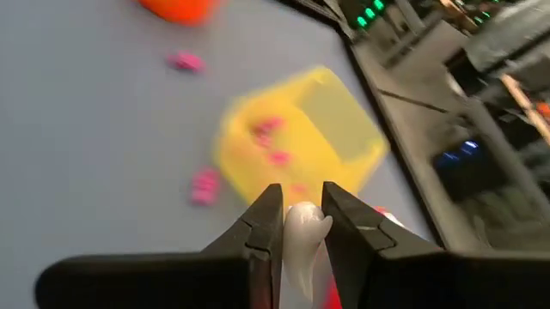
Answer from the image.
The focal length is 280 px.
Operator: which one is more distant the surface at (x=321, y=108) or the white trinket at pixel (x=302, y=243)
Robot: The surface at (x=321, y=108).
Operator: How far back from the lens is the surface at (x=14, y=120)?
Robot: 0.193 m.
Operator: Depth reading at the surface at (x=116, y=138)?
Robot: 0.227 m.
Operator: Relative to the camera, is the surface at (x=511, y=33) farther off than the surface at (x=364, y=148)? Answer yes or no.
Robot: Yes.
